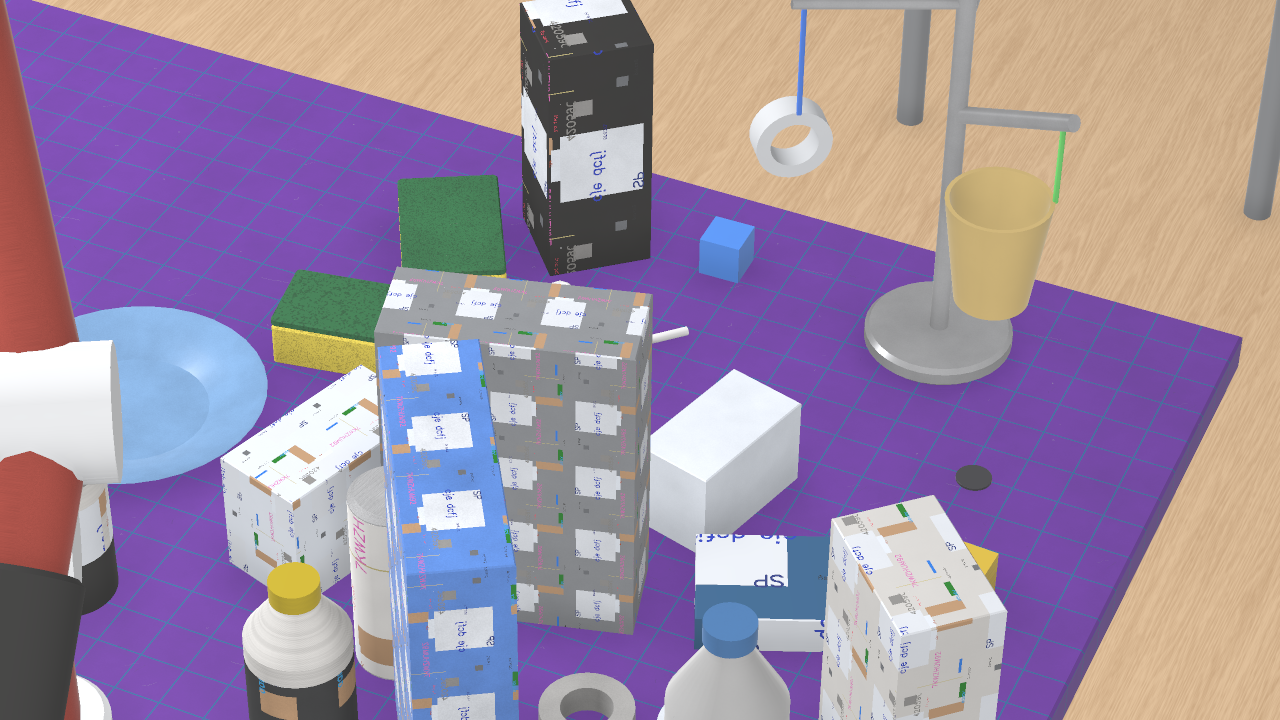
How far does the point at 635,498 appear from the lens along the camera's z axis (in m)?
2.00

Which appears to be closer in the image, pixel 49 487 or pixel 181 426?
pixel 49 487

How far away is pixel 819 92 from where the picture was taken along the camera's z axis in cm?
359.1

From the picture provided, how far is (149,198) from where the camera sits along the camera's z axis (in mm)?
2404

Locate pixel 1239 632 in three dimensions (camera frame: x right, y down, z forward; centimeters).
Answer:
(52.8, 24.0, 296.3)

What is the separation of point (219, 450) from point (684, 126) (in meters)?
1.44

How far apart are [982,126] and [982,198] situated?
1.39 meters

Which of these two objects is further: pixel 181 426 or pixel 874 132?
pixel 874 132

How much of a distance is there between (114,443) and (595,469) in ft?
1.80

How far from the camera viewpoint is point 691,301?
7.613 feet

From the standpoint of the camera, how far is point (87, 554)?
80.64 inches

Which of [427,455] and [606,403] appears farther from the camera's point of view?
[606,403]

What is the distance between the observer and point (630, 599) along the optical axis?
2047 mm

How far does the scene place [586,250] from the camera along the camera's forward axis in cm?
233.4

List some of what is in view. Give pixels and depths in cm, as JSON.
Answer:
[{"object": "sponge", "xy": [452, 225], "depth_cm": 233.0}, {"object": "box", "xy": [447, 537], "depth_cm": 172.7}]

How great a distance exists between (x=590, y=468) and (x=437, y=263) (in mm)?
355

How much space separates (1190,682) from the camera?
291.5 cm

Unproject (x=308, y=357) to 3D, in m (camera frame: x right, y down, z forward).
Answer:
(-0.222, -0.002, 2.252)
